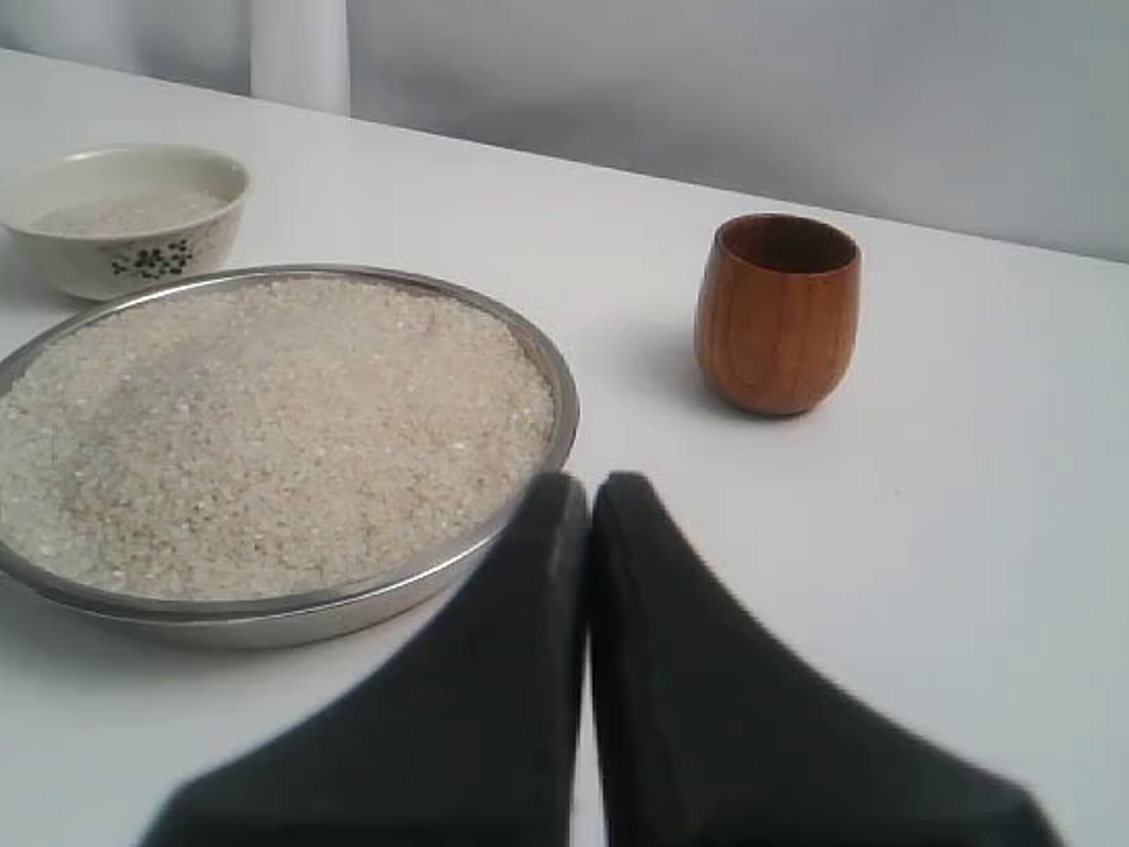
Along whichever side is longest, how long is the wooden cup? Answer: 0.097 metres
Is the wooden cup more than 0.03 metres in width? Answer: yep
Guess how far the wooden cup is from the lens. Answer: 0.436 metres
